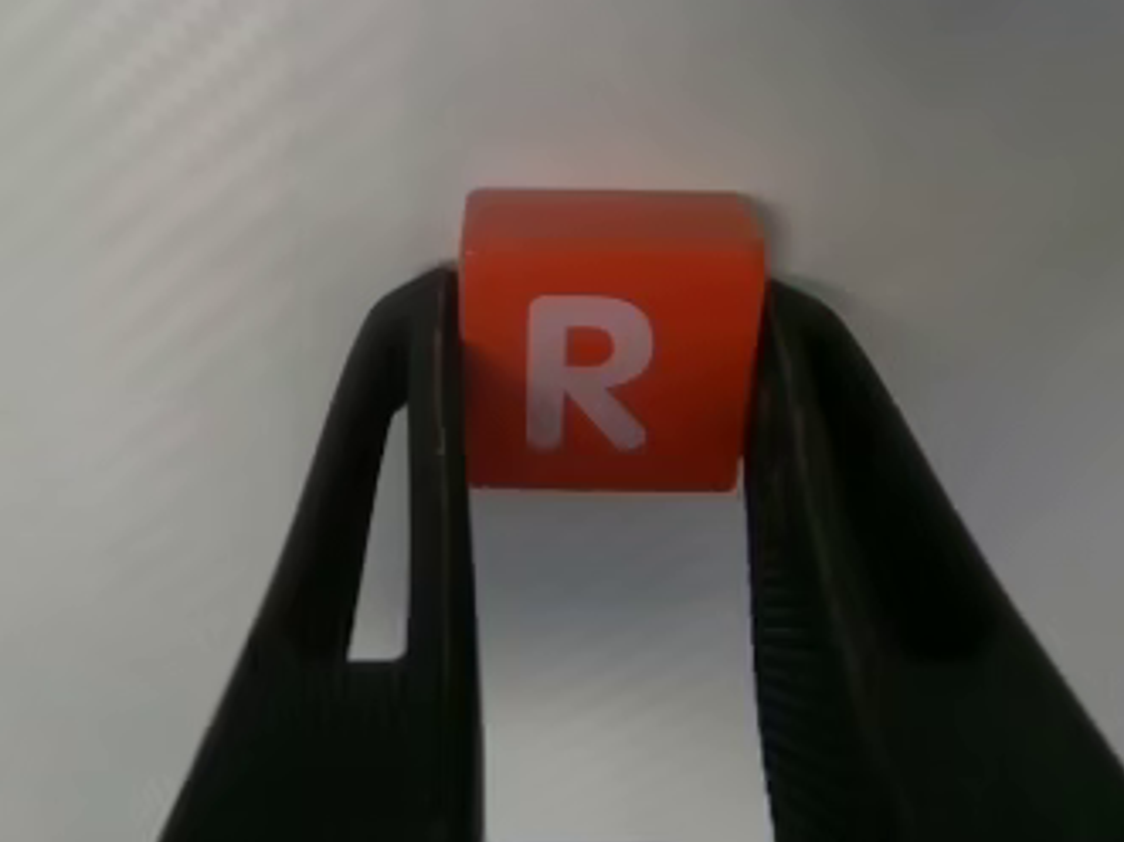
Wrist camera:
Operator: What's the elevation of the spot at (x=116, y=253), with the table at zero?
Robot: 0.0 centimeters.
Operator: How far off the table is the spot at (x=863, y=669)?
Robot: 5.4 centimeters.
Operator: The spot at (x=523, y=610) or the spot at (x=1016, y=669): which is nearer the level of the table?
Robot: The spot at (x=523, y=610).
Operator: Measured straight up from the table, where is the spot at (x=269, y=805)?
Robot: 6.4 centimeters.
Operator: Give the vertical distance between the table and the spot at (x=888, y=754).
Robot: 6.1 centimeters.
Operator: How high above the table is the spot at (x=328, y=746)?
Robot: 5.9 centimeters.
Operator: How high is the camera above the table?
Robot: 10.9 centimeters.
